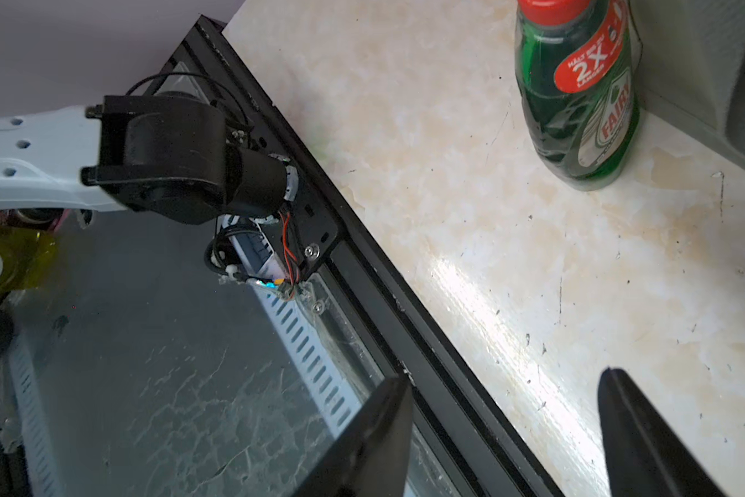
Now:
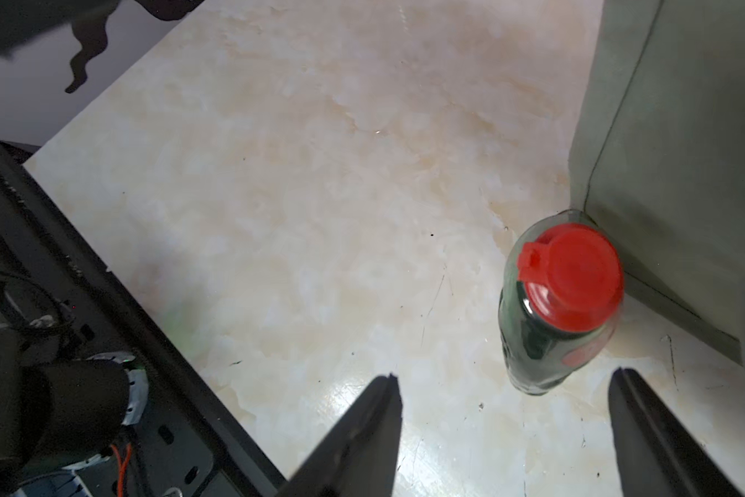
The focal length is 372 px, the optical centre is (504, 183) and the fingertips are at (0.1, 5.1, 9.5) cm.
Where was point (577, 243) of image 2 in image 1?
out of view
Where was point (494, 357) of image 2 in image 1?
[546, 181]
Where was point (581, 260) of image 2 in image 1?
out of view
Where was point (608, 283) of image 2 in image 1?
out of view
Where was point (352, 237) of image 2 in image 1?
[435, 80]
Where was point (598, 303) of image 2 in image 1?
out of view
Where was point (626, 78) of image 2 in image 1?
out of view
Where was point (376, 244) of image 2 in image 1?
[454, 85]
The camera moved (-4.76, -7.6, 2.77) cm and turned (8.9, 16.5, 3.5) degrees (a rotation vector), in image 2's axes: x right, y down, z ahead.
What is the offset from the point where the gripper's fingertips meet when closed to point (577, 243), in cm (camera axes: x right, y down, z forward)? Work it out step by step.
Same point in image 1: out of view, so can't triangulate
Depth by eye ≈ 10.3 cm
Right of the camera = (x - centre x) * depth / focal length = (577 - 504) * 10.3 / 372 = 2.0 cm
Down from the camera = (y - centre y) * depth / focal length = (243 - 183) * 10.3 / 372 = 1.7 cm
From the fingertips = (right, down, depth) - fingertips = (2.0, 1.7, 10.3) - (0.1, 5.1, 9.5) = (1.9, -3.4, 0.8) cm
Would the fingertips close on that exact spot? no
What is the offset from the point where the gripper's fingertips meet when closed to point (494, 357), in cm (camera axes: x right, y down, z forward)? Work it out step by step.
Same point in image 1: (546, 181)
Lens distortion: small, but non-square pixels can throw off triangulation
Depth by eye ≈ 28.2 cm
Right of the camera ≈ -0.8 cm
Down from the camera ≈ 12.3 cm
From the fingertips = (right, down, depth) - fingertips = (-0.8, 12.3, 28.2) - (0.1, 5.1, 9.5) = (-0.9, 7.2, 18.7) cm
Would the fingertips close on that exact spot? no
